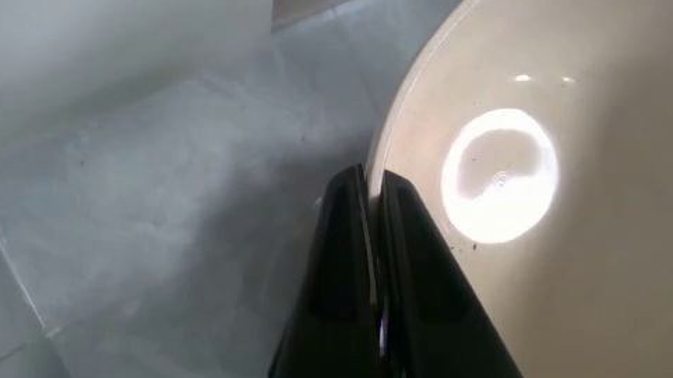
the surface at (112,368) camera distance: 63.1 cm
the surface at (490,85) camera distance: 15.3 cm
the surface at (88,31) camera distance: 32.7 cm
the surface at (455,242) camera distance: 16.8 cm
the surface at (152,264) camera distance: 63.6 cm
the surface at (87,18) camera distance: 31.0 cm
